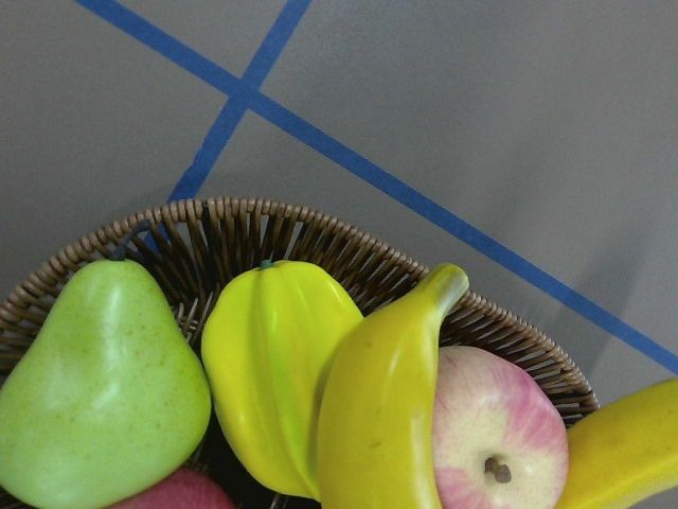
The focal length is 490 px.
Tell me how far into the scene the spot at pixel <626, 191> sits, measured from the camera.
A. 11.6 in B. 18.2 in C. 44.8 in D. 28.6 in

A

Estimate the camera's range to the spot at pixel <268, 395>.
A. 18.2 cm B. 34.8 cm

A

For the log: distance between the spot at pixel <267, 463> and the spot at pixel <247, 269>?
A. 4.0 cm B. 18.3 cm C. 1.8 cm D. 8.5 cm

D

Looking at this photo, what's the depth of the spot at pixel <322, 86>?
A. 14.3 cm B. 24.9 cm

B

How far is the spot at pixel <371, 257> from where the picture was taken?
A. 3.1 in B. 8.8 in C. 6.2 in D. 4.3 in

B

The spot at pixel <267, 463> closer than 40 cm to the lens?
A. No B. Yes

B

